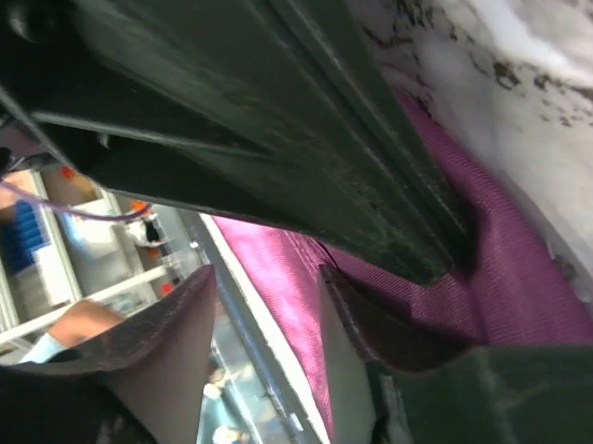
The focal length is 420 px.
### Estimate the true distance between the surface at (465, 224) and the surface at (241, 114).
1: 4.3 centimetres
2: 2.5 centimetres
1

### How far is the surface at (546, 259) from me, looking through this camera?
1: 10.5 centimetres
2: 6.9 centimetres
2

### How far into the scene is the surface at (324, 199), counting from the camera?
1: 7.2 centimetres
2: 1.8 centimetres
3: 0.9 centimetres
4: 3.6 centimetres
1

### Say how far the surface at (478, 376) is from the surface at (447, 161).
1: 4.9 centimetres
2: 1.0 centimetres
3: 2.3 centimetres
1

